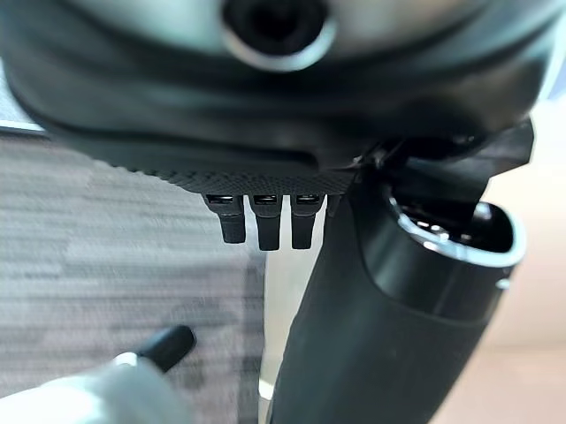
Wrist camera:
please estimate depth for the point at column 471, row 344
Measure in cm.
6.3 cm.
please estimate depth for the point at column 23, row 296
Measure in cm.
53.6 cm.
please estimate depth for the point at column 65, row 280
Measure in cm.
56.2 cm.
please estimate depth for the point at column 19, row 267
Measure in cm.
55.1 cm.
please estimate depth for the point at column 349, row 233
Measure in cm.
6.9 cm.
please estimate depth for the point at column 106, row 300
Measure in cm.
56.6 cm.
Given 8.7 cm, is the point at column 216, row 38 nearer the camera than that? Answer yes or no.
Yes.
